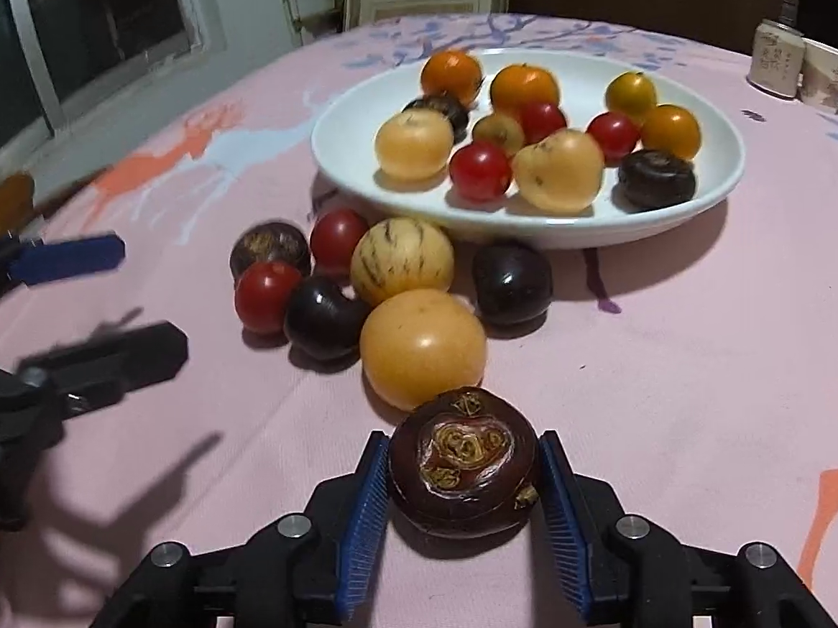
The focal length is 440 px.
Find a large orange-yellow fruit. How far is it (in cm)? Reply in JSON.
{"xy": [420, 343], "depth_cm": 13.6}
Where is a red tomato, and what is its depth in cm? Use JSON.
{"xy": [265, 287], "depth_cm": 16.0}
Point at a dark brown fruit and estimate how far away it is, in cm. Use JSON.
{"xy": [464, 463], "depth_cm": 11.0}
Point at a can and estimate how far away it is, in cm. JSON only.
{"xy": [776, 60], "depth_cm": 34.4}
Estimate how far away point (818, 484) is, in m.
0.114
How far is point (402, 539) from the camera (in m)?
0.119
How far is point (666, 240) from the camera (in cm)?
20.1
